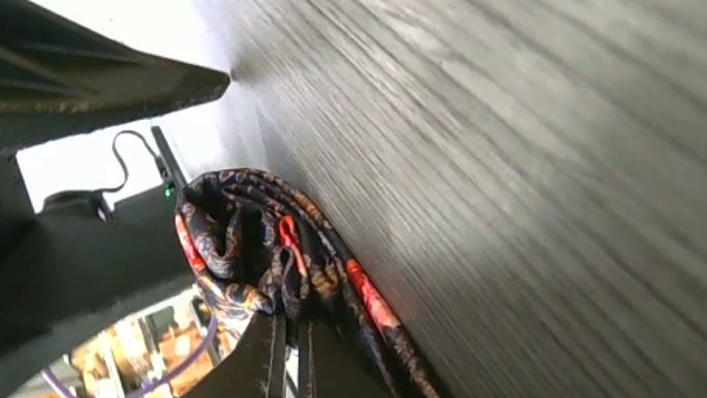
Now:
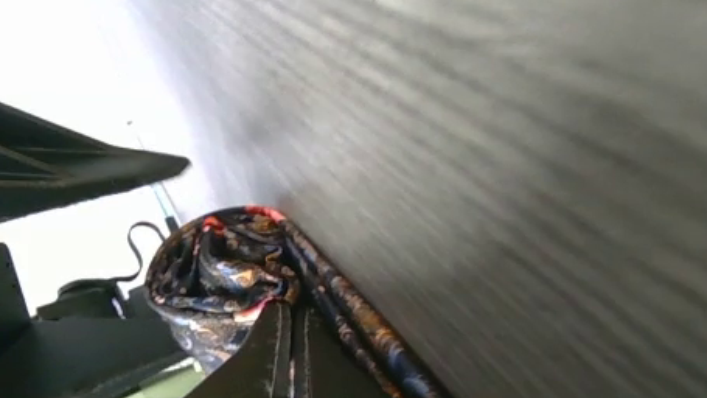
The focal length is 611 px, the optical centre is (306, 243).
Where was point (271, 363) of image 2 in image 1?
on the gripper
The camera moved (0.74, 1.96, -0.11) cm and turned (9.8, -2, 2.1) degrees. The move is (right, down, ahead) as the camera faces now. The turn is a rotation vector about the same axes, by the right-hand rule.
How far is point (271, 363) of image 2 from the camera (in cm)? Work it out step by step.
Match in image 1: it moves with the camera, so can't triangulate
Estimated depth ~ 10.2 cm
